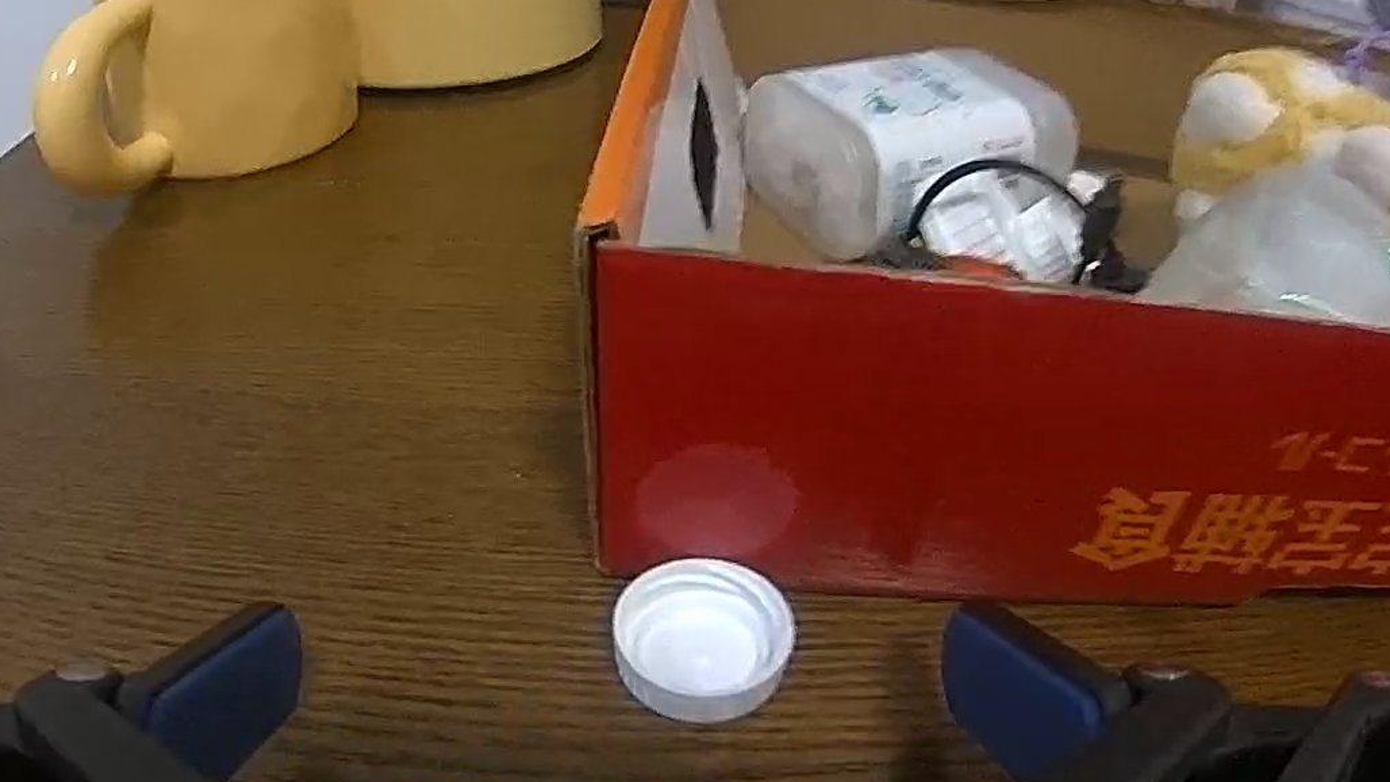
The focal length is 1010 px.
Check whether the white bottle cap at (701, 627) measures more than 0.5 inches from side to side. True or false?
true

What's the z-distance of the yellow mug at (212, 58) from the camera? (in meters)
Approximately 0.307 meters.

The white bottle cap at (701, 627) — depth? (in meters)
0.162 meters from the camera.

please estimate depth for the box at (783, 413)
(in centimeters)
It's about 15.4 centimeters away.

